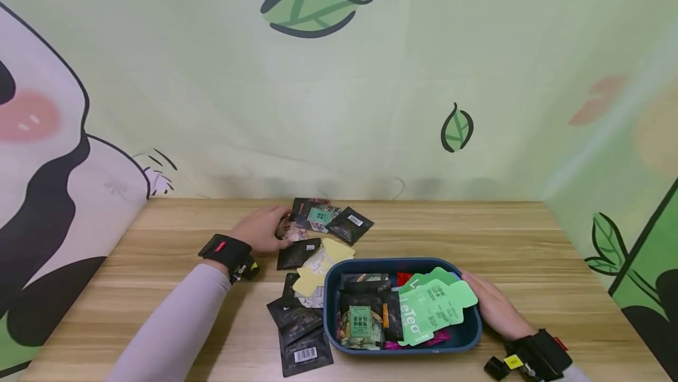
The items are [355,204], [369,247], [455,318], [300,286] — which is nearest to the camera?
[455,318]

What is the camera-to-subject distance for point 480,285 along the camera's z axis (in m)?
0.450

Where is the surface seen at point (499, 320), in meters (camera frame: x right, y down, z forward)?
(0.238, 0.219, 0.419)

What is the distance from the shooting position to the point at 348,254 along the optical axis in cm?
57.6

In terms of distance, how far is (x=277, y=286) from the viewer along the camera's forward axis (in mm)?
526

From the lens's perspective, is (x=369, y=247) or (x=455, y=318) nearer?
(x=455, y=318)

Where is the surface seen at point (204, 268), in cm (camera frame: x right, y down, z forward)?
(-22.1, 13.6, 43.5)

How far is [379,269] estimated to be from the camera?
1.709ft

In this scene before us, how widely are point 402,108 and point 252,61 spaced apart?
0.908 ft

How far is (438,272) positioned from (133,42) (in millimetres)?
687

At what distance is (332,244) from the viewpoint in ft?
1.955

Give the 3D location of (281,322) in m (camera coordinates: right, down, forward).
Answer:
(-0.105, 0.248, 0.467)

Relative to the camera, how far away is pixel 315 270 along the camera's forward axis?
1.786 ft

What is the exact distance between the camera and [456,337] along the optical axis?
0.445 meters

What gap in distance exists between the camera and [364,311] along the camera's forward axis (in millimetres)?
449

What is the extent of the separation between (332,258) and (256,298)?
0.532 ft

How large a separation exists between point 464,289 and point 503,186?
0.330m

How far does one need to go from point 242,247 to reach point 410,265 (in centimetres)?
30.5

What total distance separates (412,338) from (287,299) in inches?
9.02

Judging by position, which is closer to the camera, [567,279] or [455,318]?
[455,318]

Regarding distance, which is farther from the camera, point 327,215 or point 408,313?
point 327,215

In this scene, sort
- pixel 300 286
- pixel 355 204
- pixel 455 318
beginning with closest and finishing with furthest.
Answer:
pixel 455 318
pixel 300 286
pixel 355 204

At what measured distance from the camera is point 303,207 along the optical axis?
0.654 m
